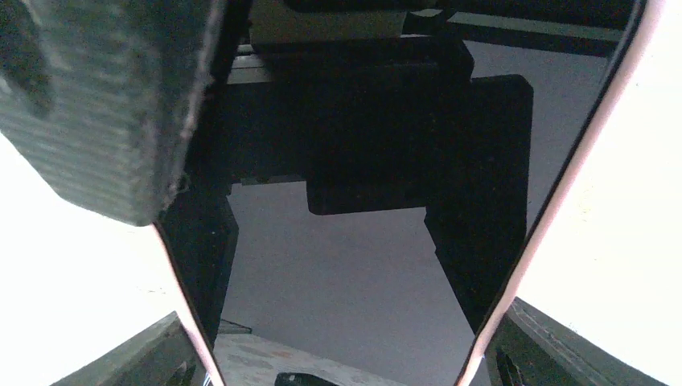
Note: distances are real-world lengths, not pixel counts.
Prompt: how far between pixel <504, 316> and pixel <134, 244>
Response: My estimate is 129 mm.

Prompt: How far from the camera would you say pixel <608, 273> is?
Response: The depth is 231 mm.

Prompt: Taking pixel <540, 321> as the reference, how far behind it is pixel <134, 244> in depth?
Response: It's 56 mm farther away.

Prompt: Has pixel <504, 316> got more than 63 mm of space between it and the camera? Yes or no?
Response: yes

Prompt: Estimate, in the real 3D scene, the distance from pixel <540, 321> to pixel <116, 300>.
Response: ~142 mm

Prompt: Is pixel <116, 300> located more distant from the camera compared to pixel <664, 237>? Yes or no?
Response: no

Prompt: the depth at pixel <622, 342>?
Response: Approximately 245 mm.

